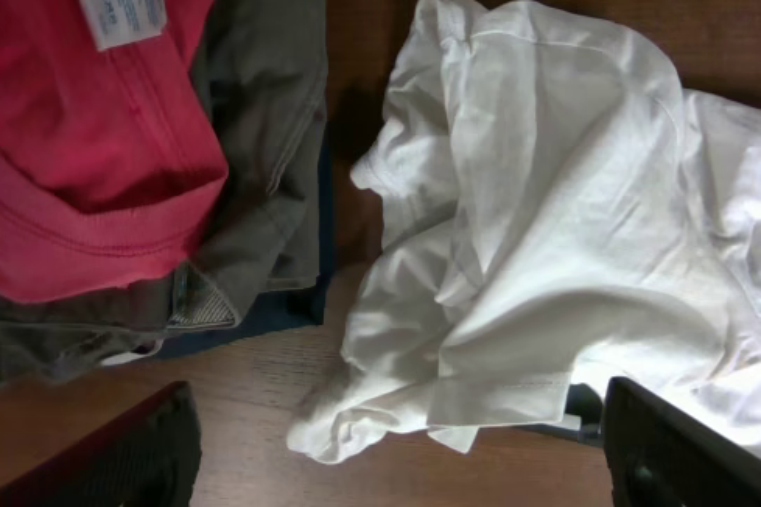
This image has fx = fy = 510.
Looking at this photo, what's the depth of the red garment at column 66, row 165?
18.9 cm
I need to point straight at the red garment at column 66, row 165. How much left/right, how much up/down?
12.7 cm left, 1.0 cm up
In which lateral direction, left or right, does the white cloth at column 643, row 234 sit relative to the gripper?
Right
How far must the end effector move forward until its tips are level with the white cloth at column 643, row 234?
12.4 cm
